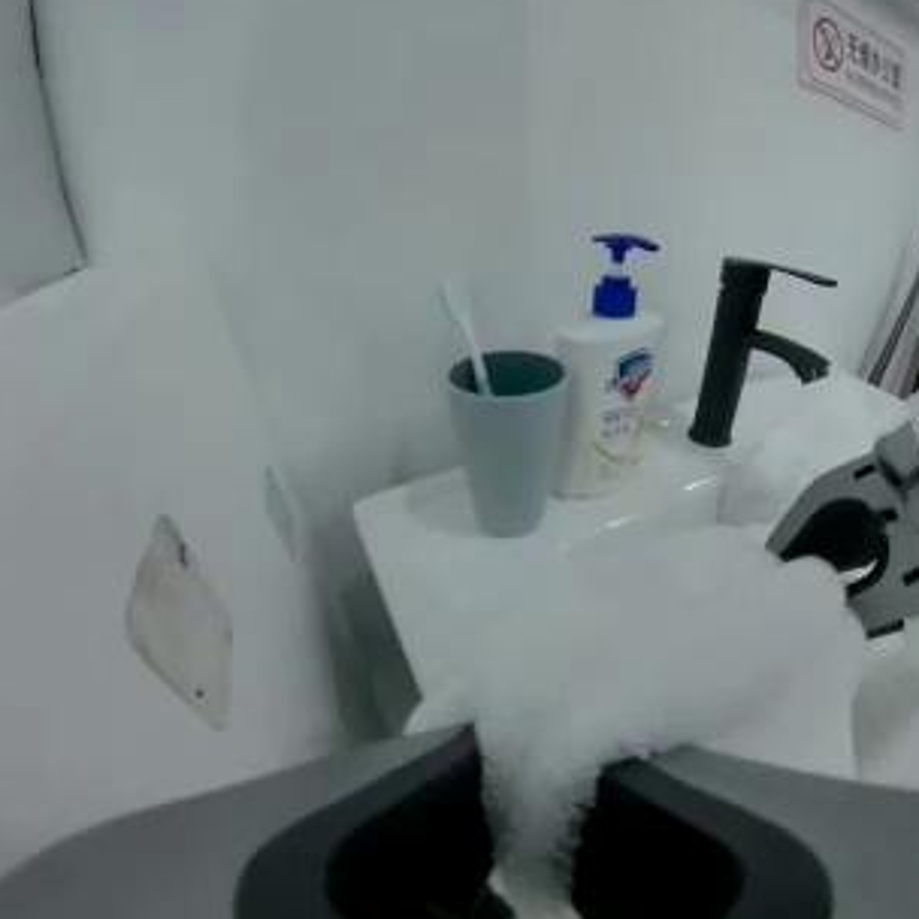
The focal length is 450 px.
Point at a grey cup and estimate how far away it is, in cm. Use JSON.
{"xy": [506, 430], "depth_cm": 27.1}
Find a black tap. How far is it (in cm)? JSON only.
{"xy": [742, 285], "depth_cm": 34.2}
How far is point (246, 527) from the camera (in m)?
0.221
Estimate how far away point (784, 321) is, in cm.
52.7
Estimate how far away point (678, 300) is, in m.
0.444
